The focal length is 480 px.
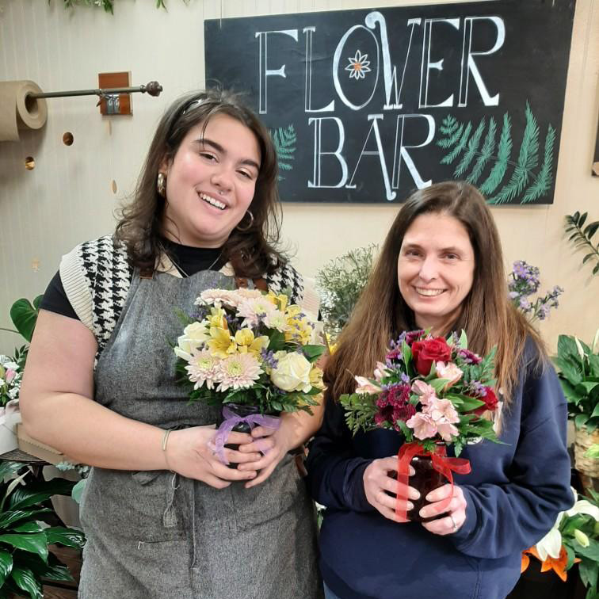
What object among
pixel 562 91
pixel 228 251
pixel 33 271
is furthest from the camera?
pixel 33 271

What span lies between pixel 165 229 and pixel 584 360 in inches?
70.7

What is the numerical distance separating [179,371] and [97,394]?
236 millimetres

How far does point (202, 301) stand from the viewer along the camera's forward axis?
0.91 metres

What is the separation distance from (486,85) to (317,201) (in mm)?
899

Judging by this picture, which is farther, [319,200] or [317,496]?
[319,200]

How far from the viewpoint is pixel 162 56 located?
241cm

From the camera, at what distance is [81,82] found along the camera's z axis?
2527 mm

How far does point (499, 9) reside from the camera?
201cm

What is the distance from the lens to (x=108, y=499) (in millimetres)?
1009

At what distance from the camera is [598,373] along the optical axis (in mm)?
1922

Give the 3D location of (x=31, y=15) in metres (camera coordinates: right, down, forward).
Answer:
(-1.41, -1.50, 2.51)

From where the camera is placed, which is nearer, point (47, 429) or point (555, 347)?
point (47, 429)

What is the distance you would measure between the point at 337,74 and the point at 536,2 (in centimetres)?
86

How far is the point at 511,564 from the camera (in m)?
1.01

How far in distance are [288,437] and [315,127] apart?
5.46ft

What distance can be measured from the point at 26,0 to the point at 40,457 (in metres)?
2.31

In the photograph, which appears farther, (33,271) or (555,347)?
(33,271)

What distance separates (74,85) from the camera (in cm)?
254

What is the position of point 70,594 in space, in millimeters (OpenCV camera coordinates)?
(-1058, 1366, 2203)

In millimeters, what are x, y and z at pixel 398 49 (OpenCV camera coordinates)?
(445, -1118, 2129)

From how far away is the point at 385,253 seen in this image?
3.95 ft

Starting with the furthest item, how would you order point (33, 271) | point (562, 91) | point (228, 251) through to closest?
point (33, 271) → point (562, 91) → point (228, 251)
